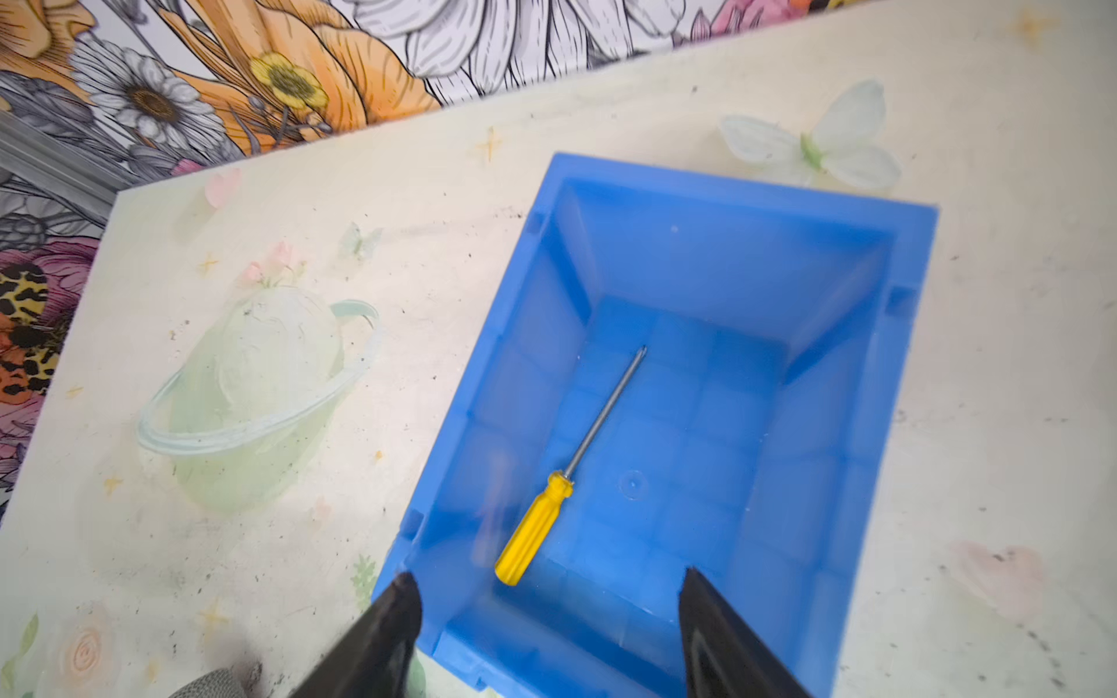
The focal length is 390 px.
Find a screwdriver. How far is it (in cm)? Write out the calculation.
Location: (541, 517)
Edges: (502, 581), (642, 347)
Size in the image = √((642 - 502)² + (581 - 347)²) = 273 px
True size ≈ 16.4 cm
Depth = focal length · true size / size in the image = 390 · 16.4 / 273 = 23.4 cm
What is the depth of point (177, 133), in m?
0.458
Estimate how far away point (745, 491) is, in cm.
22.8
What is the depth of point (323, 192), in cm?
39.9
